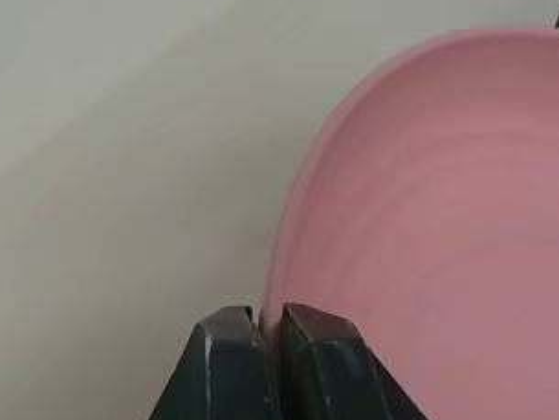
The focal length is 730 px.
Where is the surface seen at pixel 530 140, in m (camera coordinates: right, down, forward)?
(0.058, -0.016, 0.177)

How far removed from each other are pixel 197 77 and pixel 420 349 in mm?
265

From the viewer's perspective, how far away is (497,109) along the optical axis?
0.17 metres

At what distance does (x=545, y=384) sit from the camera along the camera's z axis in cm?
15.1

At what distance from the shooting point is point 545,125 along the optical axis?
179 millimetres

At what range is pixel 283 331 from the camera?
0.297 feet

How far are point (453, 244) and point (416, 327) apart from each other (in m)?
0.02

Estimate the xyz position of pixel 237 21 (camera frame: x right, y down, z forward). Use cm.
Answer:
(-2.5, -10.3, 40.5)

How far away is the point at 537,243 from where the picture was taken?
0.560 feet

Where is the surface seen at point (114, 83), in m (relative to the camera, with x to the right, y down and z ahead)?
(-0.088, -0.066, 0.380)

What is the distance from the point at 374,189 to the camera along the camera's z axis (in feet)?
0.48

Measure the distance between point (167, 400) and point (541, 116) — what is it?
0.440 ft

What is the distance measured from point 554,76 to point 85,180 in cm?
22.9

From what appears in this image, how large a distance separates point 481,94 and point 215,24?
260 mm

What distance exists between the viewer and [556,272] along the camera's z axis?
0.556 feet

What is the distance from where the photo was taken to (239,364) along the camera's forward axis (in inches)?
2.99

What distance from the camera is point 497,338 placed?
151mm
